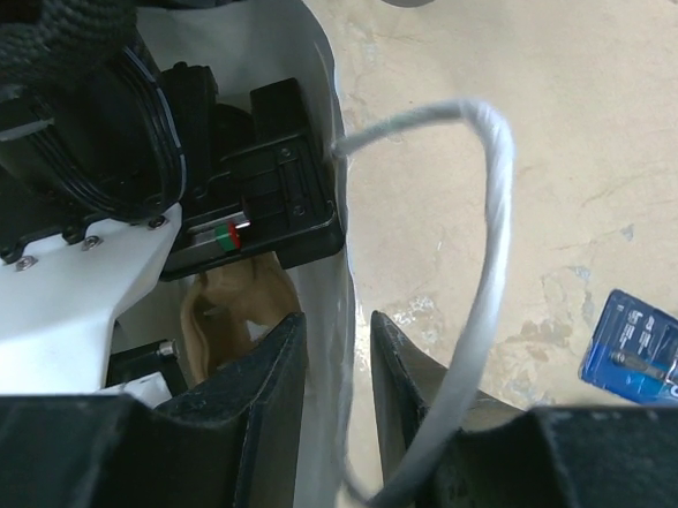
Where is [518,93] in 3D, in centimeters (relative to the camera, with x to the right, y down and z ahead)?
(18.1, -16.1, 45.8)

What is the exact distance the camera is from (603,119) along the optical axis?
18.72 inches

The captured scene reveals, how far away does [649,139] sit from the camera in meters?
0.485

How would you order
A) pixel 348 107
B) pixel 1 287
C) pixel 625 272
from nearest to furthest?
pixel 1 287
pixel 348 107
pixel 625 272

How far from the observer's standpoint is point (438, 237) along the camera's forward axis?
1.451 feet

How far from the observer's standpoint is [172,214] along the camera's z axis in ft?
0.434

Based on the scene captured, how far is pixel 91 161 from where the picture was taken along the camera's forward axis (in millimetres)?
131

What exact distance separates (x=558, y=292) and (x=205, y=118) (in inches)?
16.58

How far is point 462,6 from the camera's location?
449 mm

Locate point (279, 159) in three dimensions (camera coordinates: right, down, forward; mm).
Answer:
(-21, -33, 160)

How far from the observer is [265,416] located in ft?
0.232

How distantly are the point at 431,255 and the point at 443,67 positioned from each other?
18.4 centimetres

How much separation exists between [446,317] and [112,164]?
1.197ft

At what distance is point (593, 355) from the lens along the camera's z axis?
1.537ft

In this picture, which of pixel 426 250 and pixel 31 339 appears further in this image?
pixel 426 250

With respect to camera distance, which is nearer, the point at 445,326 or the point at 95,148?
the point at 95,148

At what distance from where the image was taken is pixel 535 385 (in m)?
0.459

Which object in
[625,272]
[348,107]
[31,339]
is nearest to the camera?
[31,339]

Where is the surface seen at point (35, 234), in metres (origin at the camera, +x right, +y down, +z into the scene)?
(-0.090, -0.006, 0.134)

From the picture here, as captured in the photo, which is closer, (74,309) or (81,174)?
(74,309)

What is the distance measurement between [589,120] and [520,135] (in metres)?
0.083

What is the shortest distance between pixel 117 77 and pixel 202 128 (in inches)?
1.26

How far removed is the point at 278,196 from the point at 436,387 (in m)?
0.088
